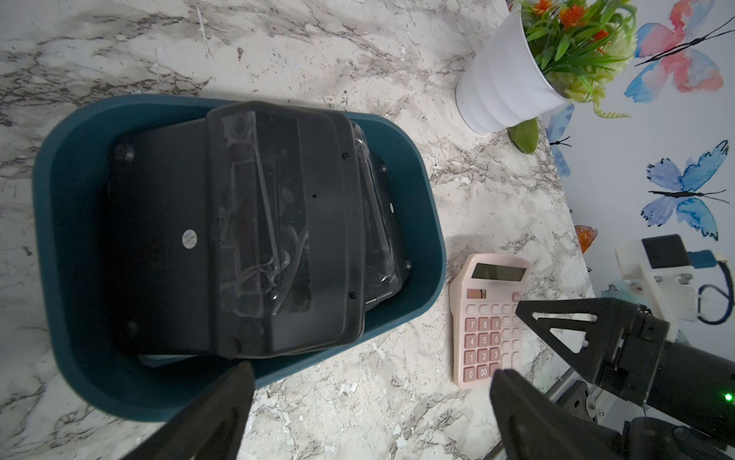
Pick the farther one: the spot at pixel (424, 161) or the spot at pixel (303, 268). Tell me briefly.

The spot at pixel (424, 161) is the farther one.

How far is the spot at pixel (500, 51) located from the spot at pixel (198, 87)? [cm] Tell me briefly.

Just about 32.6 centimeters.

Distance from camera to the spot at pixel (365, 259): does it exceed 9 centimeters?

yes

